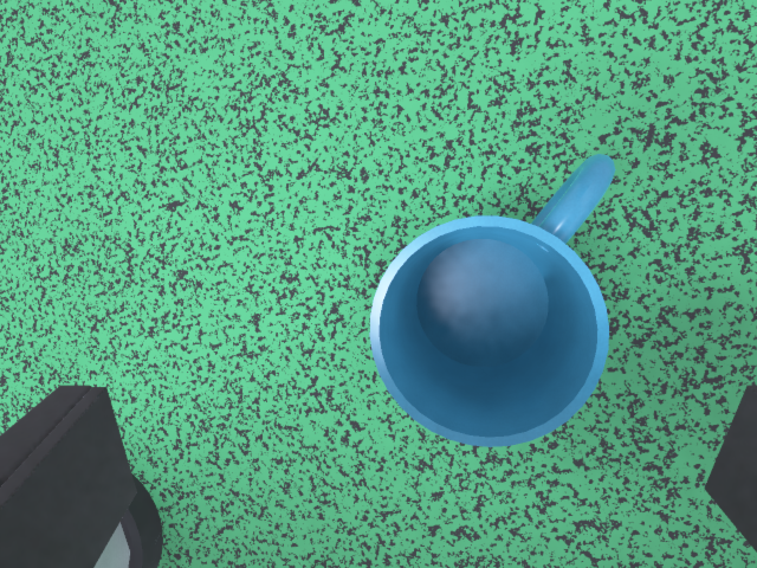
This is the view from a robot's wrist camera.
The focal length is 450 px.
### What left-right shift would put the TCP in line with the spot at pixel (678,310), in cm? Tell me briefly.
Approximately 13.0 cm to the right.

### how far ahead along the gripper direction is the mug near (496,321)
(in cm) Tell me briefly.
Roughly 13.0 cm ahead of the tips.

### If the end effector should aim straight at the spot at pixel (65,44), what in-plane move is needed, in cm? Reply in plain English.
19.1 cm to the left and 7.9 cm up, then it's aligned.

